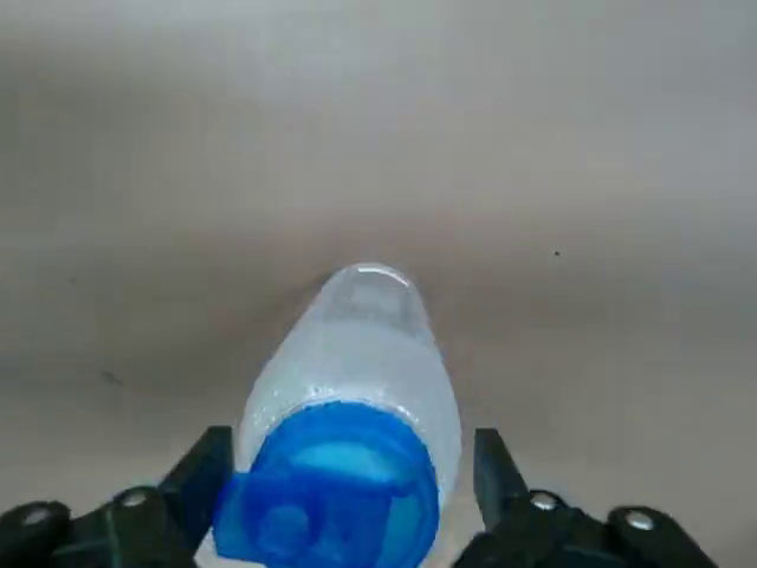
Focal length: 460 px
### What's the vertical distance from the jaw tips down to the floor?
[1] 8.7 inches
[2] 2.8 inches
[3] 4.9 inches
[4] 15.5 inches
[1] 8.7 inches

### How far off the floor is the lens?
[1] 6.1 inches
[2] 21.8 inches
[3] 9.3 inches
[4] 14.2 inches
[4] 14.2 inches

